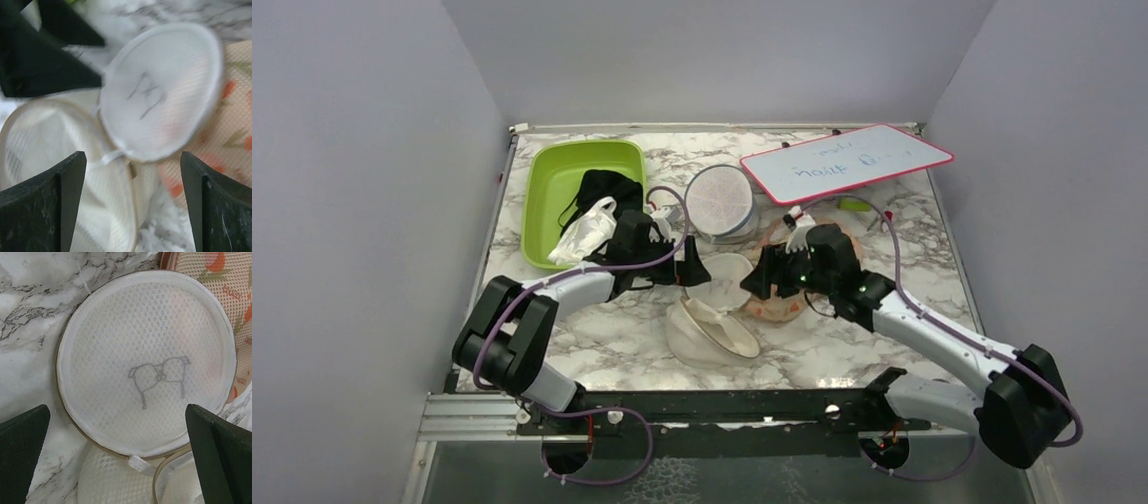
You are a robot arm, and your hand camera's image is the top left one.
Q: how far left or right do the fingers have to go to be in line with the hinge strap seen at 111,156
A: 1.0 inches to the left
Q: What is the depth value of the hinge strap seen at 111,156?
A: approximately 9.5 inches
